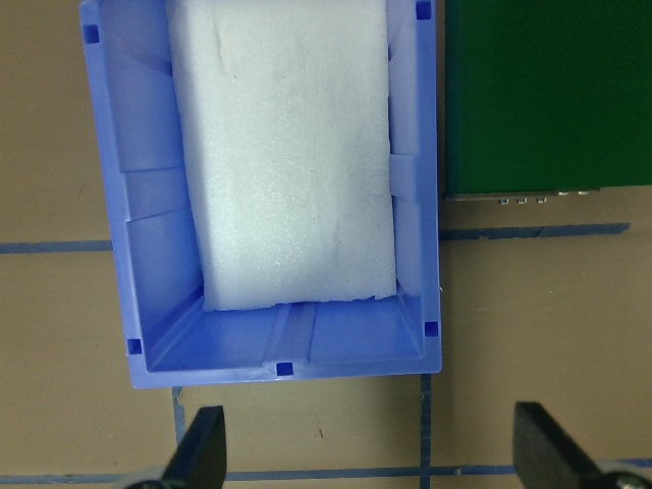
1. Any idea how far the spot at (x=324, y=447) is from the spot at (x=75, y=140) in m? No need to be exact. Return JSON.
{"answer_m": 0.37}
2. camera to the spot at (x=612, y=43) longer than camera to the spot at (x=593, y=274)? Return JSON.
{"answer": false}
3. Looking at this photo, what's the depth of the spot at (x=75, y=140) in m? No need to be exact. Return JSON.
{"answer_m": 0.41}
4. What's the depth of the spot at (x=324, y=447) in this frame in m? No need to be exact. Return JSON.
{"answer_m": 0.48}
